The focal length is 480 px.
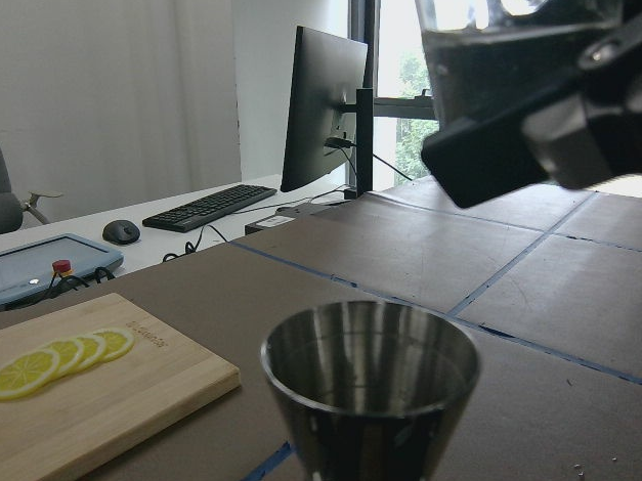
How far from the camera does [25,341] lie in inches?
18.54

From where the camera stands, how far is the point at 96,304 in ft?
1.790

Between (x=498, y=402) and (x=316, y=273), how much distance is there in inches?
12.68

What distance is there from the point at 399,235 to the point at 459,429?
1.569 feet

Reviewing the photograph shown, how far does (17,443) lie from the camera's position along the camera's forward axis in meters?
0.341

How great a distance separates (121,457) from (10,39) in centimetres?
240.3

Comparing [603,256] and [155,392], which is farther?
[603,256]

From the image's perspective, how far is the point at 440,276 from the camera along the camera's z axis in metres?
0.664

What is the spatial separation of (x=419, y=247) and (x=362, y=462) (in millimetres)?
655

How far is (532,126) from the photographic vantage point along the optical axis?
9.8cm

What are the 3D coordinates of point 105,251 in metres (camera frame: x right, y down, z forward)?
(-0.430, 0.022, 0.955)

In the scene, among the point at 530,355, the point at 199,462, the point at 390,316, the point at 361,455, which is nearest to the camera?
the point at 361,455

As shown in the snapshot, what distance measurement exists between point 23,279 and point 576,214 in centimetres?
104.6

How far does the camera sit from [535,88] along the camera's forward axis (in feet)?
0.323

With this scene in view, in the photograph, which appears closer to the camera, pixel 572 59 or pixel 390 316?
pixel 572 59

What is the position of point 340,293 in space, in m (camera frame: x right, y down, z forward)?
(0.025, 0.068, 0.614)

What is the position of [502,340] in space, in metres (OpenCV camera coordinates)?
(0.193, 0.107, 0.507)

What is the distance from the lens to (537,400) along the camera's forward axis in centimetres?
41.3

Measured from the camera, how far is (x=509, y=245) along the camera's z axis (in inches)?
30.90

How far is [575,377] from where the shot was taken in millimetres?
444

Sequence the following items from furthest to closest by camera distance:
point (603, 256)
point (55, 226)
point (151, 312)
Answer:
1. point (55, 226)
2. point (603, 256)
3. point (151, 312)

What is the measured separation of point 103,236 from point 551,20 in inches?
45.39

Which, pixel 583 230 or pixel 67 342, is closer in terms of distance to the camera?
pixel 67 342
